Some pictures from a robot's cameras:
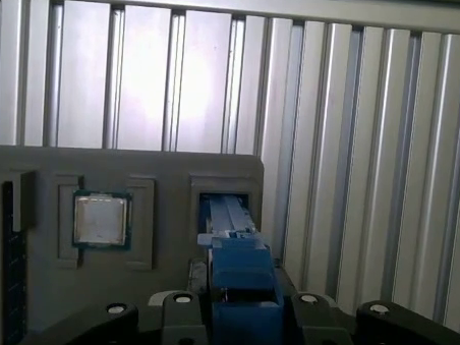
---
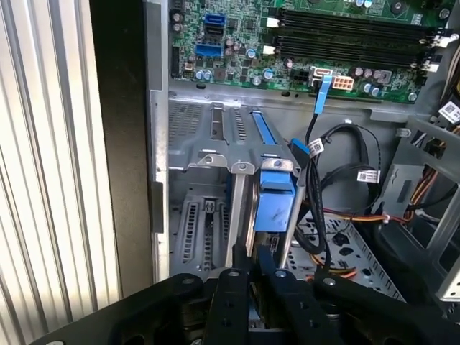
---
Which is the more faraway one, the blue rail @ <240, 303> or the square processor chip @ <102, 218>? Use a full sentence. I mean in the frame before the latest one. Comparing the blue rail @ <240, 303> with the square processor chip @ <102, 218>, the object at greater depth is the square processor chip.
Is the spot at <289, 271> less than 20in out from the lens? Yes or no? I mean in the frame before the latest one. Yes
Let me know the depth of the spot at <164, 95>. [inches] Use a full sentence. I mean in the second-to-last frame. Judging by eye, the spot at <164, 95> is 10.3in from the camera.
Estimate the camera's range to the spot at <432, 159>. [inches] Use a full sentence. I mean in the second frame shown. The photo places the spot at <432, 159> at a depth of 10.6in.
